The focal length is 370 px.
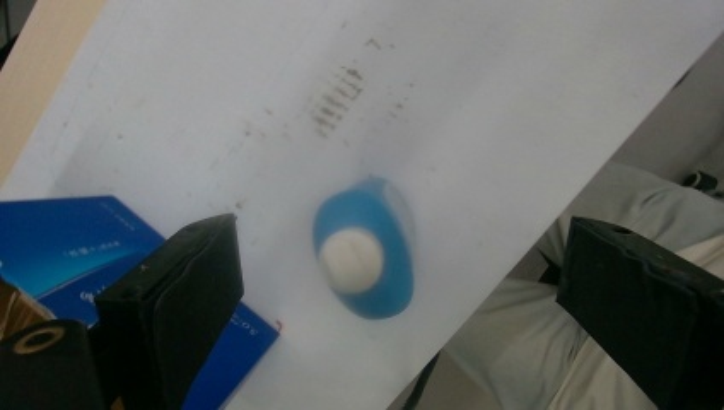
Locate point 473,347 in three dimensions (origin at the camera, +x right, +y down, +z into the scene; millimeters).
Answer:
(157, 199, 511)

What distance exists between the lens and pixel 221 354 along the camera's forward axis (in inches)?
12.72

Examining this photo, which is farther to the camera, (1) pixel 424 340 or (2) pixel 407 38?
(1) pixel 424 340

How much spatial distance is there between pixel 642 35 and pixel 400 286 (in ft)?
1.038

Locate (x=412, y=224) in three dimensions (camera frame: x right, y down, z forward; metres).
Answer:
(0.051, 0.020, 0.367)

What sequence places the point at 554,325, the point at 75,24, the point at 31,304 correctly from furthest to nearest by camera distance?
the point at 554,325 > the point at 75,24 > the point at 31,304

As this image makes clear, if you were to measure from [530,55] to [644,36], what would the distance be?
9.6 cm

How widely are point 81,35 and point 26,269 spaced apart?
0.902 ft

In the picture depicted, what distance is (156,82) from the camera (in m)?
0.392

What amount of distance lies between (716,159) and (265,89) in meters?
1.044

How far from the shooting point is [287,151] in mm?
378

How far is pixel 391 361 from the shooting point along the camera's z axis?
0.382 meters

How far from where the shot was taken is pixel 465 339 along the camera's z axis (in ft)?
1.701

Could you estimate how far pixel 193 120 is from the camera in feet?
1.278

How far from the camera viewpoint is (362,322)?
15.09 inches

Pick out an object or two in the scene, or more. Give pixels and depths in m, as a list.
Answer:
- cap [350, 258]: 0.179 m

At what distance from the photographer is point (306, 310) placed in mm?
391

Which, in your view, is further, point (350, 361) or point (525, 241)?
point (350, 361)
